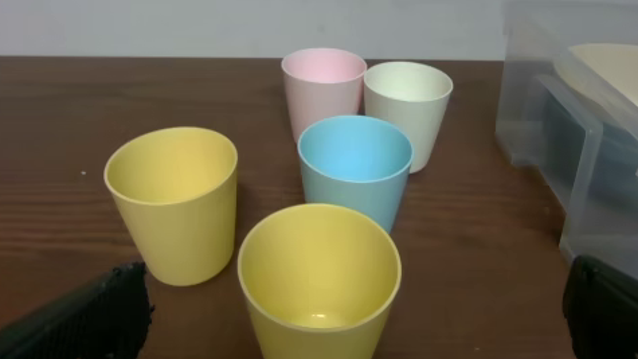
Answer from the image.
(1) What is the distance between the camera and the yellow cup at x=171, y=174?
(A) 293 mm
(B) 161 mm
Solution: A
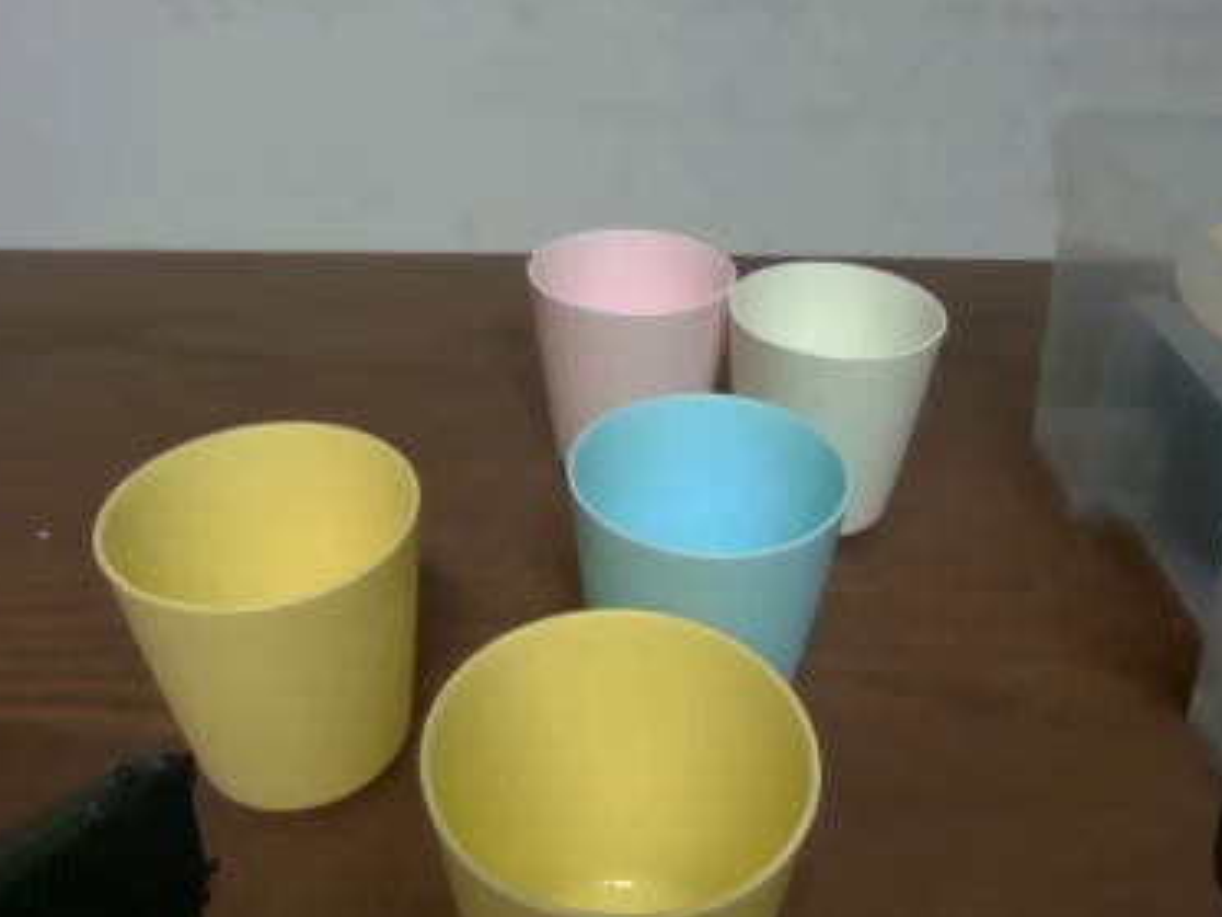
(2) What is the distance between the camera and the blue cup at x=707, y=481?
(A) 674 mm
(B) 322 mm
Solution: B
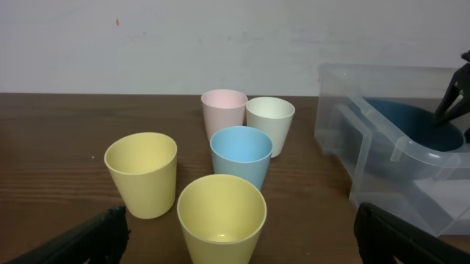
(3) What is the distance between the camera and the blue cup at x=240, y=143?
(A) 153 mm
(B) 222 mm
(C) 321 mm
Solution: C
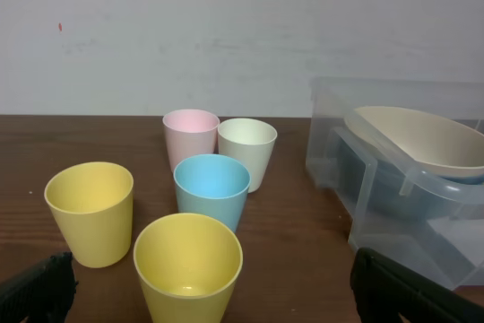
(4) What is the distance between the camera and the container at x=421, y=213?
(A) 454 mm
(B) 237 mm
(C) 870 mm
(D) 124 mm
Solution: B
